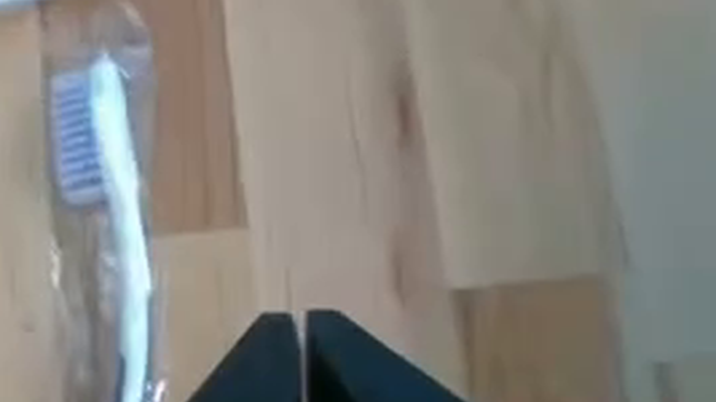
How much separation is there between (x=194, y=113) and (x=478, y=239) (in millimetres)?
71

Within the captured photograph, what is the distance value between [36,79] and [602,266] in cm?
13.6

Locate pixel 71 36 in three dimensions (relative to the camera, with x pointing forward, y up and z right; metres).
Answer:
(0.194, 0.038, -0.066)

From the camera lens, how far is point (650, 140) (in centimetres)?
21.9

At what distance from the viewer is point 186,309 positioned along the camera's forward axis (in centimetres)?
18.5

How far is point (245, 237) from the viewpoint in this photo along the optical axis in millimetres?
192

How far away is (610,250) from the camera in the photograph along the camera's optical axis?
0.210 metres

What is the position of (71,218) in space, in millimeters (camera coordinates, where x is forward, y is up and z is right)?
(184, -4, -63)

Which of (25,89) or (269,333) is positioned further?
(25,89)

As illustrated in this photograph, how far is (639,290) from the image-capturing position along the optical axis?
0.686 ft

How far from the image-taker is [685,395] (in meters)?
0.205

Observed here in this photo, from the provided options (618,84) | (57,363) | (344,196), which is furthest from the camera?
(618,84)

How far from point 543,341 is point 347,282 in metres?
0.045

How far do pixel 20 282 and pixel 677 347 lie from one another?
146mm

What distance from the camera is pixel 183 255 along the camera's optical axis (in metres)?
0.188

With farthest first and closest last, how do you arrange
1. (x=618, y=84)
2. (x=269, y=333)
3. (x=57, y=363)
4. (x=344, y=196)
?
(x=618, y=84) → (x=344, y=196) → (x=57, y=363) → (x=269, y=333)

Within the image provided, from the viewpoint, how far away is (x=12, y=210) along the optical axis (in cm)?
18.2

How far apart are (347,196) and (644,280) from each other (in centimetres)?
7.1

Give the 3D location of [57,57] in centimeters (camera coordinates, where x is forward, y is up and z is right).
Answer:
(19.2, 3.3, -6.9)

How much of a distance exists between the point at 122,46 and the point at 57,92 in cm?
1.8

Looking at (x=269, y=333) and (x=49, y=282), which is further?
(x=49, y=282)

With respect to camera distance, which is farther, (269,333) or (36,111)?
(36,111)

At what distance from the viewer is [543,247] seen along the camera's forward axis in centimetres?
20.7
